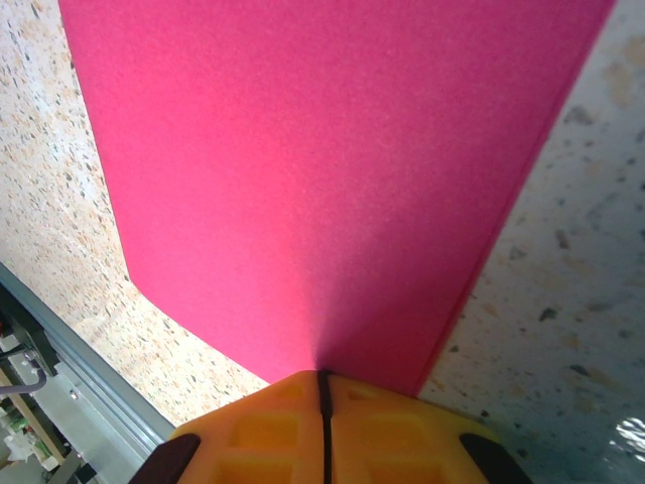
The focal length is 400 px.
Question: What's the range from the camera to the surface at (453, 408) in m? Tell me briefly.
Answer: Roughly 0.071 m.

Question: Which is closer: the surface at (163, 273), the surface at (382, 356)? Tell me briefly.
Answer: The surface at (382, 356), it seems.

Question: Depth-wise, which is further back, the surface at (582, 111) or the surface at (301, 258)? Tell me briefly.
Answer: Probably the surface at (301, 258).

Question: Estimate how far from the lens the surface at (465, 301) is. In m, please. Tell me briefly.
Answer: 0.059 m, roughly.

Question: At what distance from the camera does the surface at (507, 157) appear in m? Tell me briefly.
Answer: Depth: 0.046 m.

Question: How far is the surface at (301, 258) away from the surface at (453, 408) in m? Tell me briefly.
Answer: Roughly 0.039 m.

